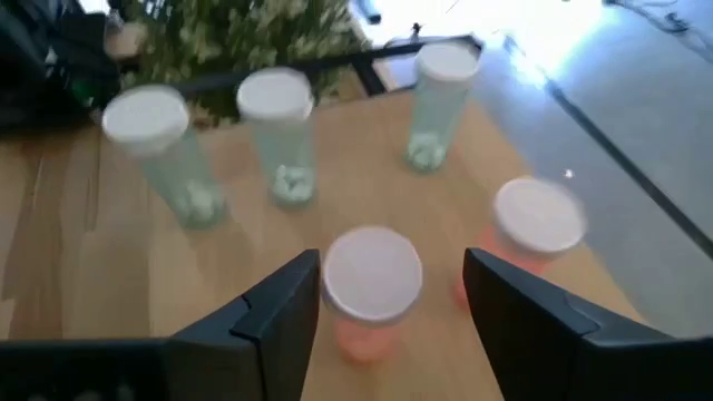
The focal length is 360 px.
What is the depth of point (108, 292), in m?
0.298
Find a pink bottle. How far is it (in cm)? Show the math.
Pixel: (372, 271)
Edges: (323, 294), (418, 294)
Apparent size = 418 - 323 = 95 px
Physical size ≈ 2.4 cm
Distance from the camera = focal length * physical size / apparent size = 360 * 2.4 / 95 = 9.1 cm
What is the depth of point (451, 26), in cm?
210.4
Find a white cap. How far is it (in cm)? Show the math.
Pixel: (147, 116)
Edges: (115, 141), (178, 94)
Apparent size = sqrt((178 - 115)^2 + (141 - 94)^2) = 79 px
Physical size ≈ 2.7 cm
Distance from the camera = focal length * physical size / apparent size = 360 * 2.7 / 79 = 12.3 cm
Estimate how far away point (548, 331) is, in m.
0.067
